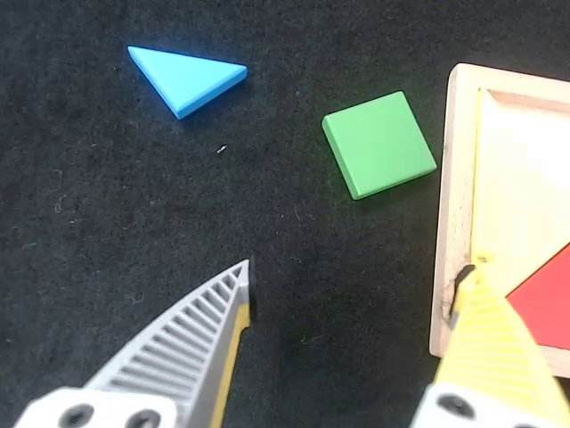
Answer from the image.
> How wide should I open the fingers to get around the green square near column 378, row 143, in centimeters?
around 3.5 centimeters
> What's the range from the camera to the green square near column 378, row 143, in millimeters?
around 159 millimeters
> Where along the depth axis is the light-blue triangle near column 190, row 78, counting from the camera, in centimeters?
around 15.9 centimeters
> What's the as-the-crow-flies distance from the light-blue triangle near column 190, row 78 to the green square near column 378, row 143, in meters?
around 0.078 meters
